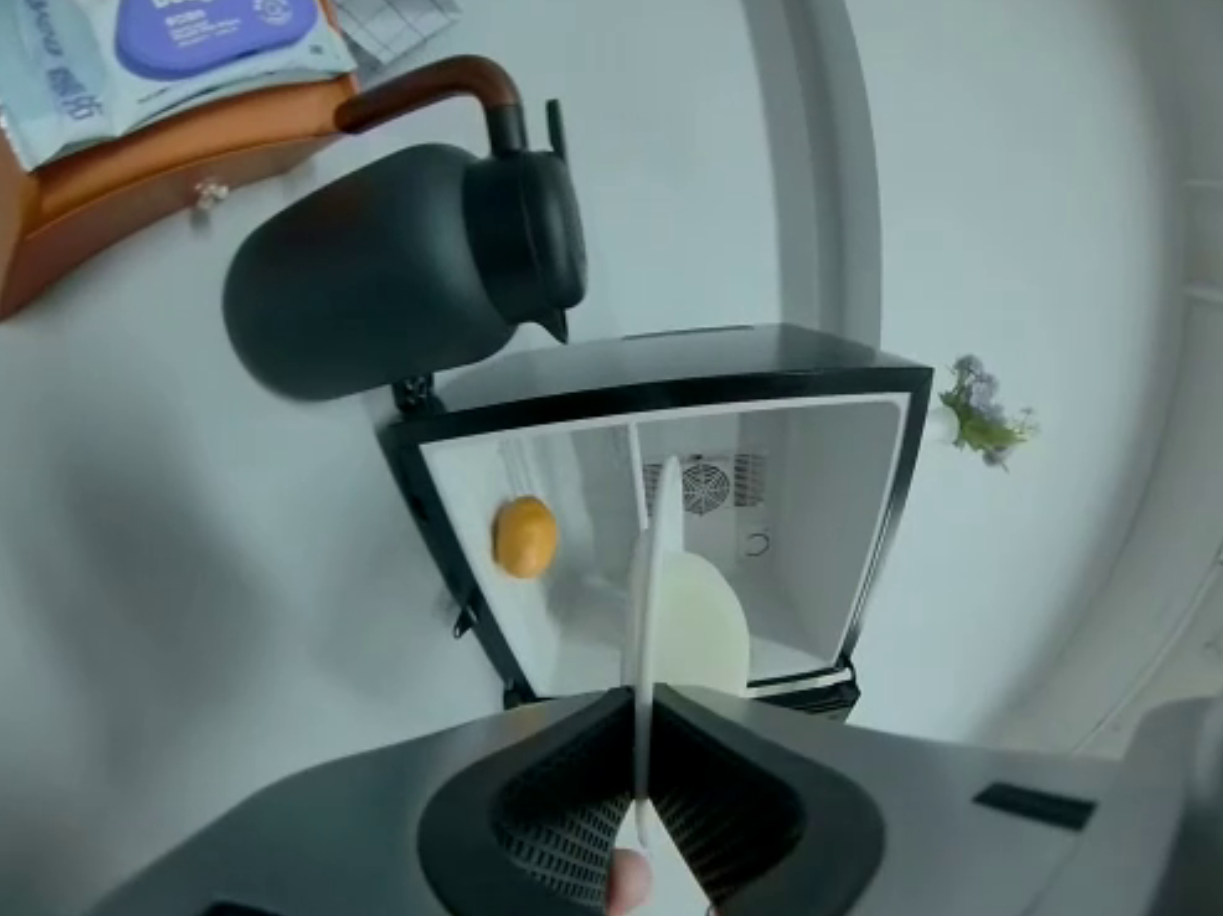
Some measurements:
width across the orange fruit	6.6 cm.
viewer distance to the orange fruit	37.9 cm.
